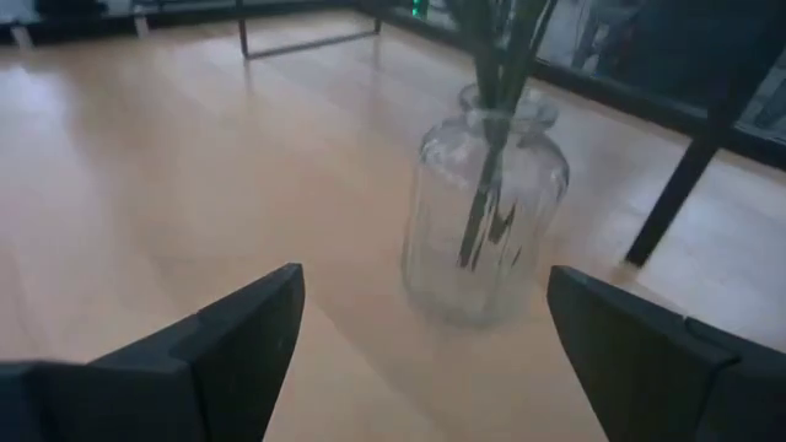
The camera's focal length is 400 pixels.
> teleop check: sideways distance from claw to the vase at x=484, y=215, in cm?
Right 2.4 centimeters
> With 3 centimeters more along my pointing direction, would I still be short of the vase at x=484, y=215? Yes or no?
Yes
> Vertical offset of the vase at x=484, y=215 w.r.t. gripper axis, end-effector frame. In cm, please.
Up 0.4 centimeters
